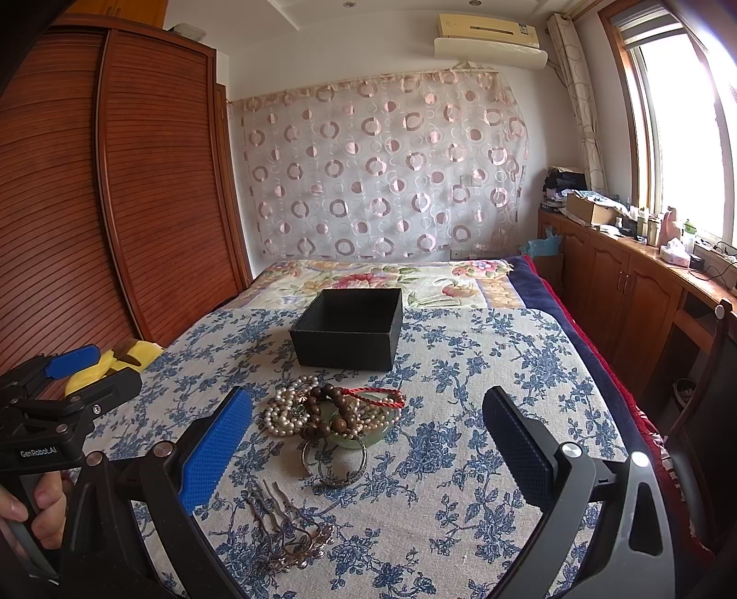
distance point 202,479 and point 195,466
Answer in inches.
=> About 0.2 in apart.
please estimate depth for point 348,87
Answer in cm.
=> 167.3 cm from the camera.
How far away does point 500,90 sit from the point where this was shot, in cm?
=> About 149.4 cm from the camera.
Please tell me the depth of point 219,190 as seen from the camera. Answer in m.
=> Somewhere near 1.223 m.
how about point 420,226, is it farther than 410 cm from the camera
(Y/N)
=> N
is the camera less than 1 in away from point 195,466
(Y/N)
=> N
